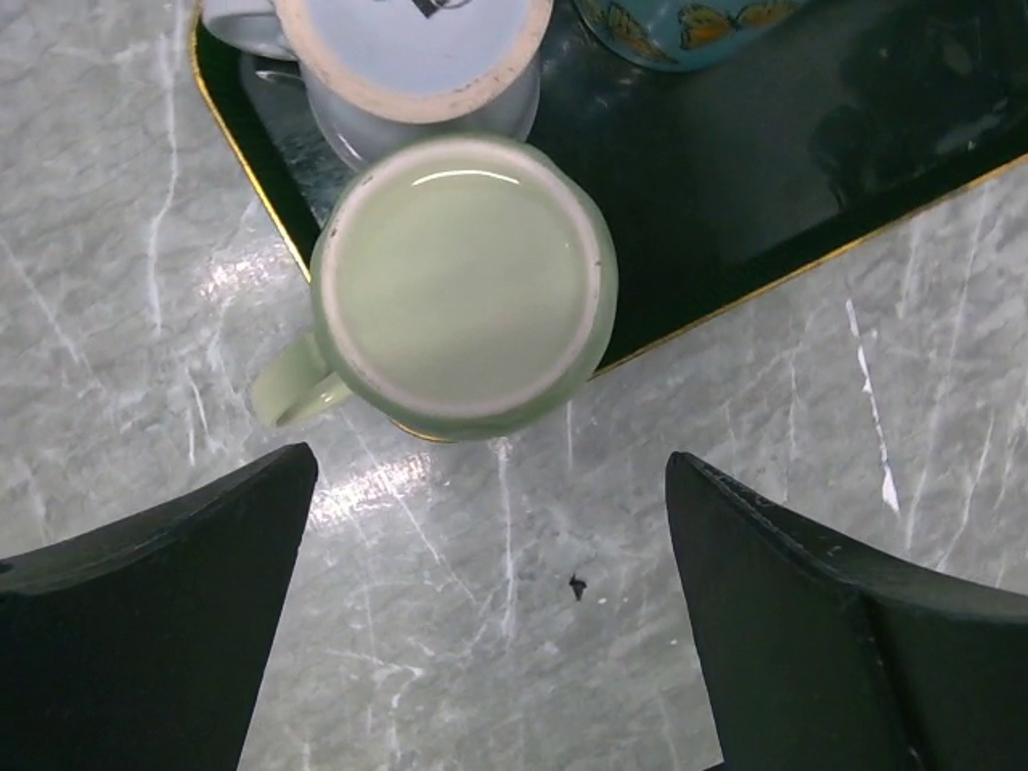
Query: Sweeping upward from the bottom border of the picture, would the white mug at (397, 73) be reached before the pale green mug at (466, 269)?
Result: no
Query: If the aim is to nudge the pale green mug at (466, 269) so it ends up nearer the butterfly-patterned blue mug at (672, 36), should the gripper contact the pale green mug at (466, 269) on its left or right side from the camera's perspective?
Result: left
